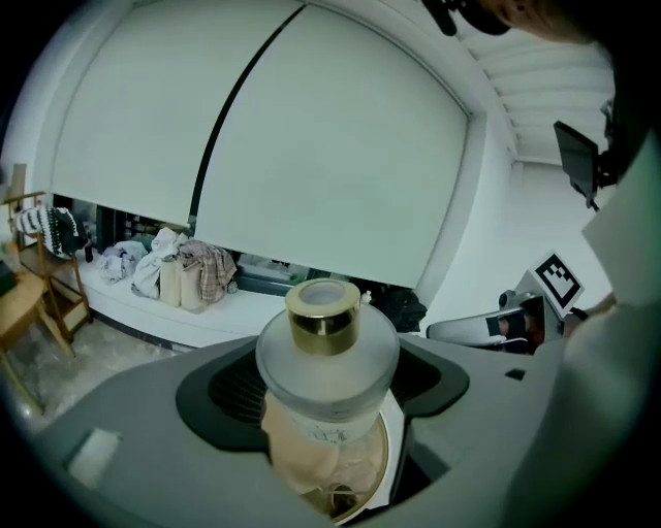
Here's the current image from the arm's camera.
est. distance the spot at pixel (438, 217) to the spot at pixel (409, 265) (mm): 506
the spot at pixel (232, 193) depth from viewpoint (mm): 698
larger camera distance the spot at pixel (409, 265) or the spot at pixel (371, 229): spot at pixel (409, 265)
the spot at pixel (232, 193) → the spot at pixel (381, 268) length (mm): 1085
range to the spot at pixel (335, 228) (mm): 932
camera-to-spot at pixel (203, 183) distance (mm): 628
